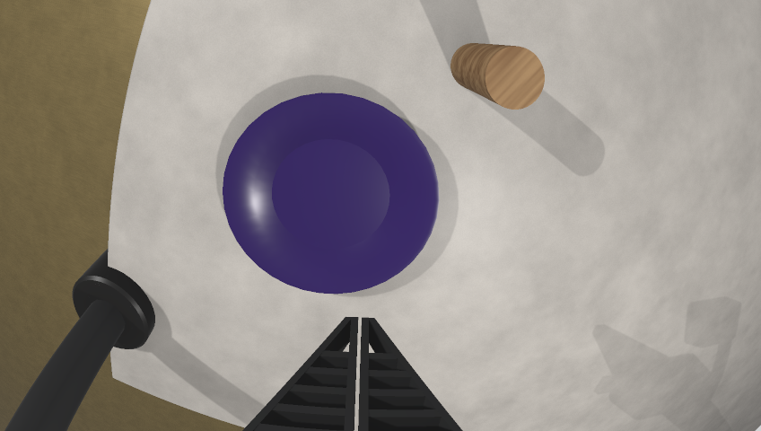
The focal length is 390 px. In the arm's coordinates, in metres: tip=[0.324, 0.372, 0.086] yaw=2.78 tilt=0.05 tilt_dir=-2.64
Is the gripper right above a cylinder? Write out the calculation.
Cylinder: pixel (499, 73)
Spot straight below the gripper: (359, 153)
Error right in the image ~ 0.064 m
Error up in the image ~ 0.066 m
Image right, in the arm's axes = (cos(yaw), sin(yaw)) = (cos(2.78), sin(2.78)) = (-0.935, 0.354)
Image up, in the arm's axes = (-sin(yaw), cos(yaw)) = (-0.354, -0.935)
Move = error right * image right + error up * image up = 0.064 * (-0.935, 0.354) + 0.066 * (-0.354, -0.935) = (-0.083, -0.039) m
Target = tip + move = (0.324, 0.372) + (-0.083, -0.039) = (0.241, 0.333) m
Length of the move = sqrt((-0.083)**2 + (-0.039)**2) = 0.092 m
Lined up (within 0.02 m)? 0.092 >= 0.02, so no
